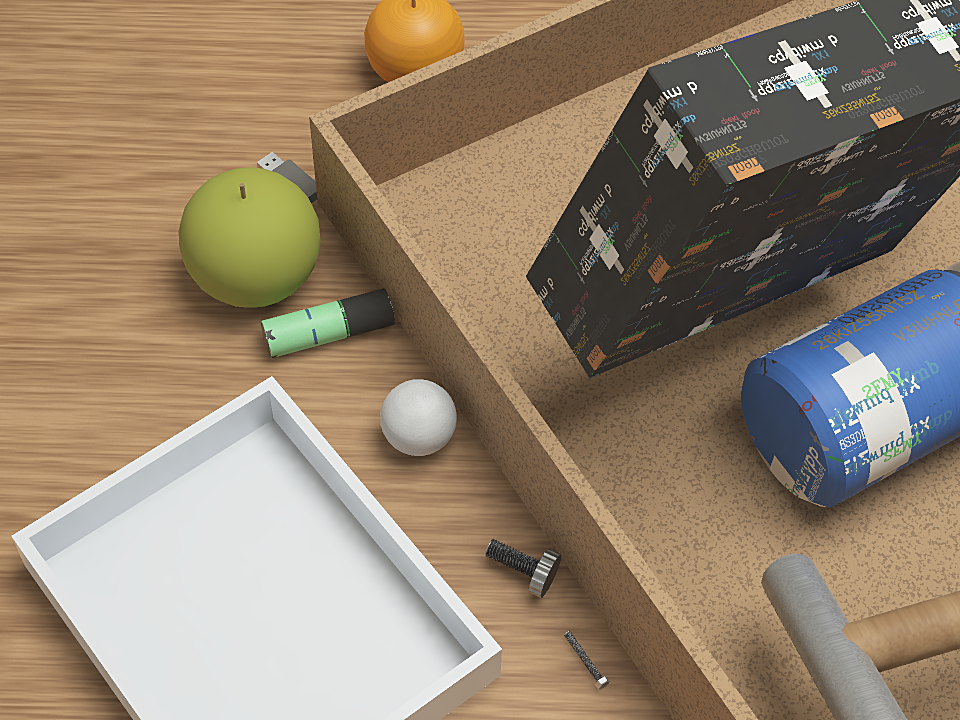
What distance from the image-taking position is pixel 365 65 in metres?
1.06

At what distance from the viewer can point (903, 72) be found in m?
0.76

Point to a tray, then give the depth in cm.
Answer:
(255, 582), 86.8 cm

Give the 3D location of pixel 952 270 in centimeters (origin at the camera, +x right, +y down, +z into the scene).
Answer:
(24.4, -4.6, 89.5)

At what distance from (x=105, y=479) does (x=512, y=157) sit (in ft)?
1.03

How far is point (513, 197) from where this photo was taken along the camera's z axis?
100.6cm

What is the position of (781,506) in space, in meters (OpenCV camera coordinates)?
(0.156, 0.076, 0.897)

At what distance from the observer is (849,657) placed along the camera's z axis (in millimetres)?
757

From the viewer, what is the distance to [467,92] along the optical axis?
3.241ft

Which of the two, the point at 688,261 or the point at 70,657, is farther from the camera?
the point at 70,657

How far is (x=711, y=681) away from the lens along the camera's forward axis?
30.15 inches

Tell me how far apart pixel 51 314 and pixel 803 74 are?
44.5cm

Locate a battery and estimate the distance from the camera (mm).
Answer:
(327, 322), 936 mm

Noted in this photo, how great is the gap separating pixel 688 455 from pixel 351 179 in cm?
23.0

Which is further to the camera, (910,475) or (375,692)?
(910,475)

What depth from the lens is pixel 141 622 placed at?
0.85 m

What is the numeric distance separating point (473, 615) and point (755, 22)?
0.46m

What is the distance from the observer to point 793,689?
841mm

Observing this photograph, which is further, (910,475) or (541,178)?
(541,178)
